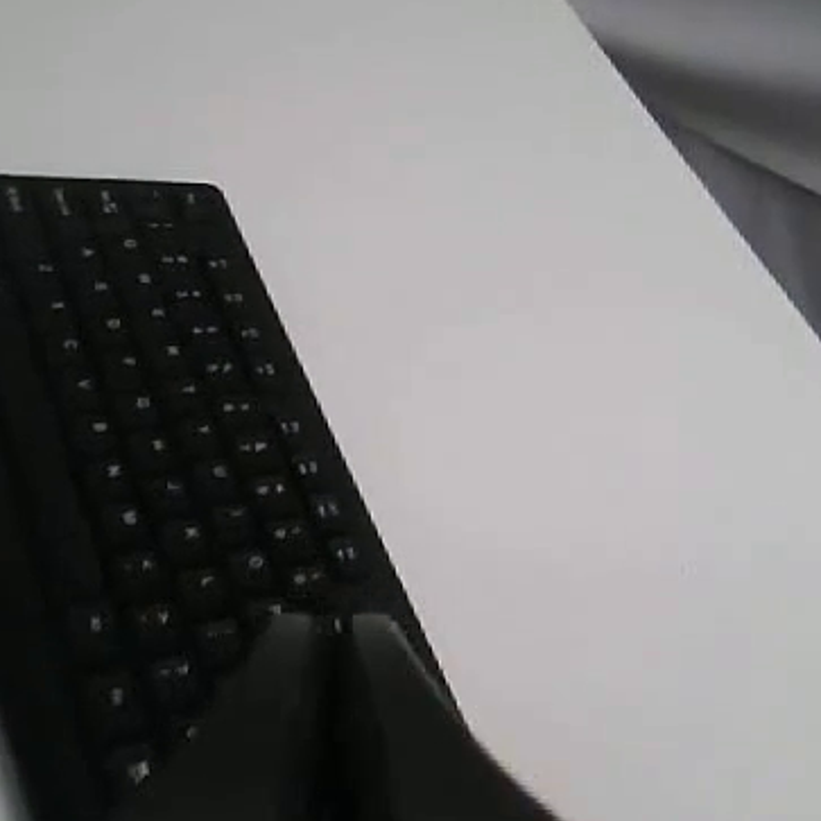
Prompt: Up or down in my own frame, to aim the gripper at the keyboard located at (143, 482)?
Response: The gripper should go down.

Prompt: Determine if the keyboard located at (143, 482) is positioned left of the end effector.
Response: yes

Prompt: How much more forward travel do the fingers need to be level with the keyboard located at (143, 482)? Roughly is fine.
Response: Still 25 centimeters.

